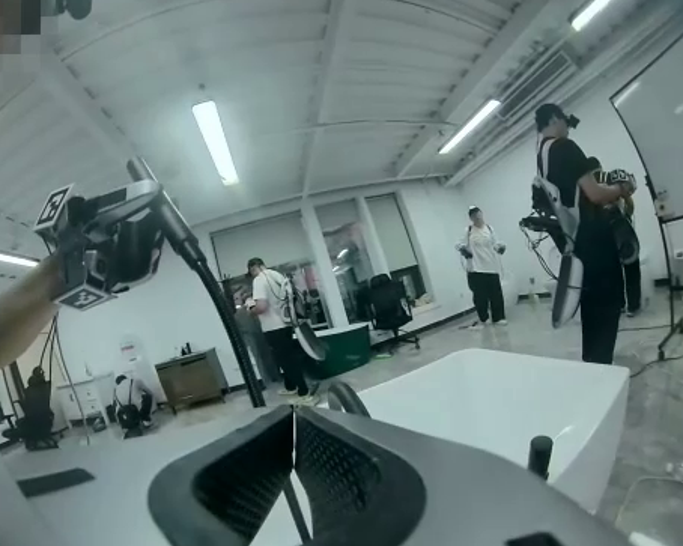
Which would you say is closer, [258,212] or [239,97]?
[239,97]

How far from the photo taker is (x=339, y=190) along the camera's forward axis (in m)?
3.74

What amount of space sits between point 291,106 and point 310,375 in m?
2.96

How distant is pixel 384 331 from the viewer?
3.42m

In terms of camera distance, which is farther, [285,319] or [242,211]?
[242,211]

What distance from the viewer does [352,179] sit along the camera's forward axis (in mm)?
3632

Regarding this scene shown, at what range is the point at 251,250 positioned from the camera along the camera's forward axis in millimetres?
3266

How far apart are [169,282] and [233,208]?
1473 mm

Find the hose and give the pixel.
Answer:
(229, 313)

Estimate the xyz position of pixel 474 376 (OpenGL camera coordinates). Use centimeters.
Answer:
(59.8, -43.7, -88.8)

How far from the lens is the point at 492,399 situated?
0.78 m

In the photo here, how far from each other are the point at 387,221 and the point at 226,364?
3484 millimetres

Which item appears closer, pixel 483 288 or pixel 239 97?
pixel 239 97

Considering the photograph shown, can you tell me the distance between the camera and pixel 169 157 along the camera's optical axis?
1.75 metres

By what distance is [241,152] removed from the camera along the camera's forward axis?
2210mm

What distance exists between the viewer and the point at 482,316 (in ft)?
10.12

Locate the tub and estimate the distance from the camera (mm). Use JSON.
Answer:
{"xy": [500, 412], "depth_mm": 749}

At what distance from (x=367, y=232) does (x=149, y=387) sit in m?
4.19

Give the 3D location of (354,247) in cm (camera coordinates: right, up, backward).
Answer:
(21.3, 42.0, -375.0)
